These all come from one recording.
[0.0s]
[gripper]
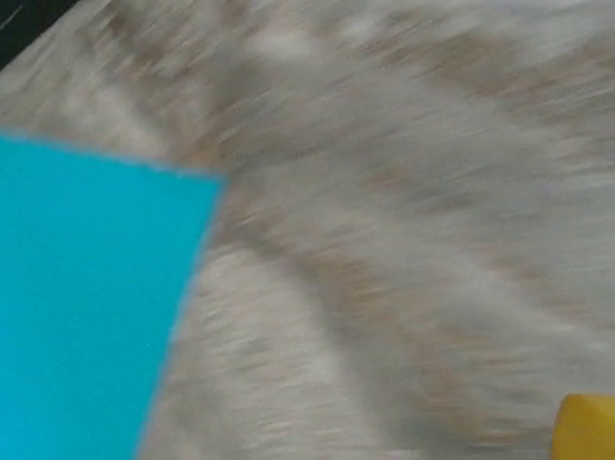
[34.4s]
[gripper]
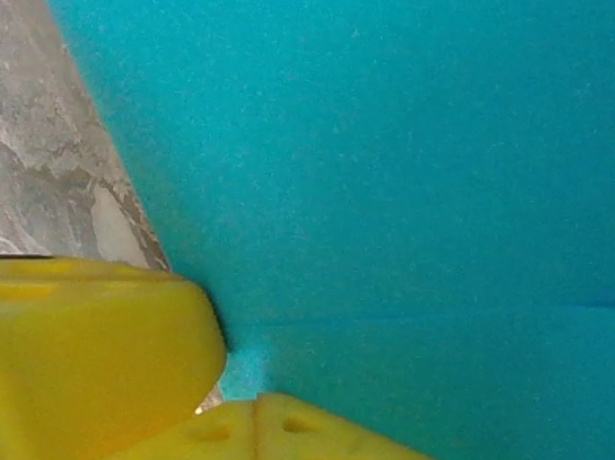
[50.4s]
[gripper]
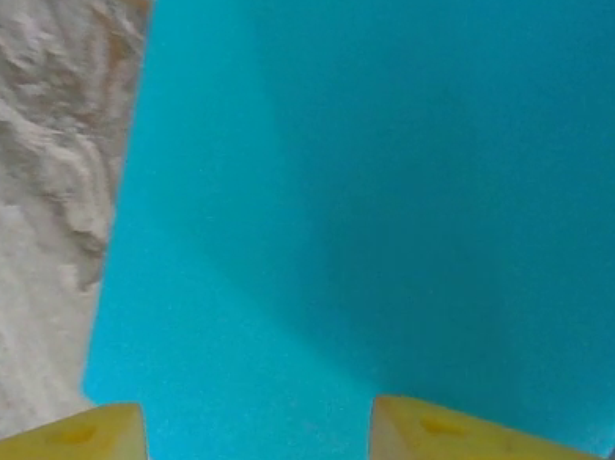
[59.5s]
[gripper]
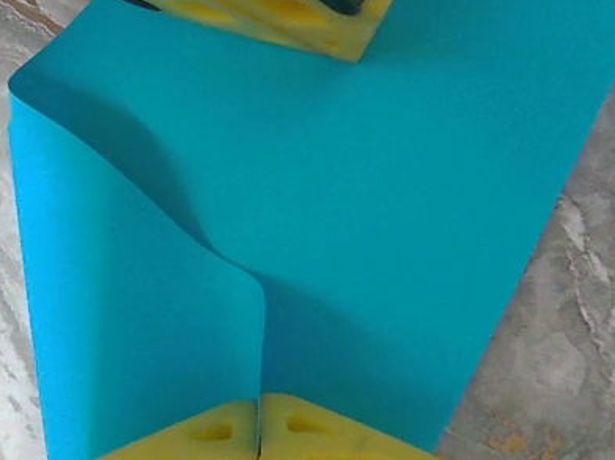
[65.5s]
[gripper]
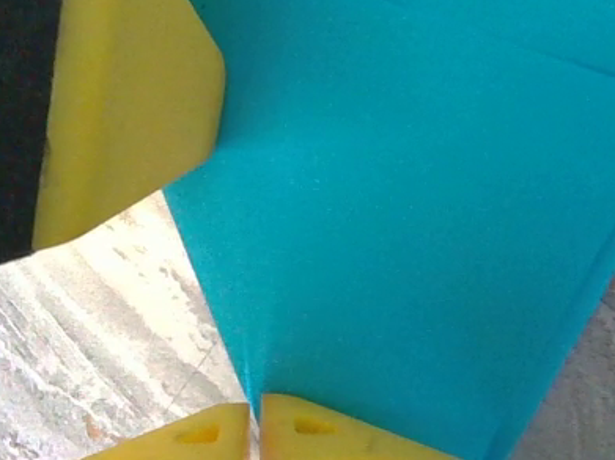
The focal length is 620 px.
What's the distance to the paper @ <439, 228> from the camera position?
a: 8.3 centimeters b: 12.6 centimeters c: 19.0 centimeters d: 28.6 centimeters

a

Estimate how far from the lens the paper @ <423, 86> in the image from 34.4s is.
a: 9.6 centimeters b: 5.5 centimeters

b

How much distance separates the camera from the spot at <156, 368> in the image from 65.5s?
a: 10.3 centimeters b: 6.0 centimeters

a

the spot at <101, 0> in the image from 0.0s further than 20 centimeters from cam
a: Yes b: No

a

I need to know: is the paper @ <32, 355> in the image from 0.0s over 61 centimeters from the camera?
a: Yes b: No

b

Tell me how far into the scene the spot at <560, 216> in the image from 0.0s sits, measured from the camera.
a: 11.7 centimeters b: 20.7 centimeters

b

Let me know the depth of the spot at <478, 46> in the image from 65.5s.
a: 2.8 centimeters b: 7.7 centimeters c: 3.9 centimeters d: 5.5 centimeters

b

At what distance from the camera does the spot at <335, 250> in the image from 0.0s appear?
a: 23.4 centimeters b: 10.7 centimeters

a

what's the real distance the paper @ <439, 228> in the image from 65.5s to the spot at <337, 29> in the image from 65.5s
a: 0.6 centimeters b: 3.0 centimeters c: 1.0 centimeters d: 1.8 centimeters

b

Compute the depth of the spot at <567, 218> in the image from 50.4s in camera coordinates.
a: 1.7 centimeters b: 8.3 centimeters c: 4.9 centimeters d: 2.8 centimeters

b

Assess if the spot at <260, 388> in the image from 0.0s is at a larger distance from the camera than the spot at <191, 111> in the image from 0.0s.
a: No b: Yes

a

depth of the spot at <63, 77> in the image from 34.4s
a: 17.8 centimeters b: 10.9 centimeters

b

